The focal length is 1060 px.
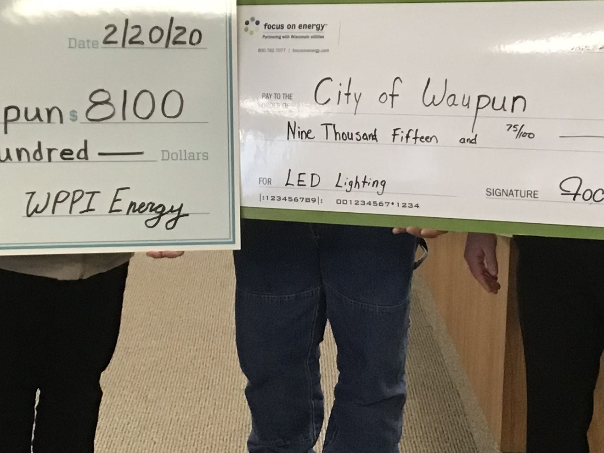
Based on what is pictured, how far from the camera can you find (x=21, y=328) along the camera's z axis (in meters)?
2.07

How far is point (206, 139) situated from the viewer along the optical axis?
1912 mm

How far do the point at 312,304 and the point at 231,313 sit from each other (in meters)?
1.87

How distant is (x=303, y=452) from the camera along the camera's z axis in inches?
99.5

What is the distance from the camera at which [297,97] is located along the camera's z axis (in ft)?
6.46

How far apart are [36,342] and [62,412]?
7.1 inches

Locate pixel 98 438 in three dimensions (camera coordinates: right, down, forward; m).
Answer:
(-0.59, 0.61, 3.10)

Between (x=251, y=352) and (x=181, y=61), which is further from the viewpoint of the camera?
(x=251, y=352)

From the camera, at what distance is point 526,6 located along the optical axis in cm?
184

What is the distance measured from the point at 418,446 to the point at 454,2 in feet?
5.36

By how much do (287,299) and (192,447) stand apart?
3.08ft

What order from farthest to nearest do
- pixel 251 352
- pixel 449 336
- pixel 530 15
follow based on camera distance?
pixel 449 336
pixel 251 352
pixel 530 15

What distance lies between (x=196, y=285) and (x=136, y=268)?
1.23 ft

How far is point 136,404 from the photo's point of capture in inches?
132

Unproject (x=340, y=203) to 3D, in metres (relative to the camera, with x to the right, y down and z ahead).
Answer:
(0.07, -0.04, 1.97)

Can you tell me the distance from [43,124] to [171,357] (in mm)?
2009

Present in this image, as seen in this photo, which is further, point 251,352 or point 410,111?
point 251,352

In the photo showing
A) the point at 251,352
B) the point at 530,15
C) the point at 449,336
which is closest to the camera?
the point at 530,15

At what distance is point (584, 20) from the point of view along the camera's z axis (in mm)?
1820

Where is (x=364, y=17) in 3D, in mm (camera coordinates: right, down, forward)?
(115, -383, 1923)

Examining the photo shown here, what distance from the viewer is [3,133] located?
1.84 m

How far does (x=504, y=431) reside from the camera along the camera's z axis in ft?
9.20

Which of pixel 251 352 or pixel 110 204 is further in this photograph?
pixel 251 352
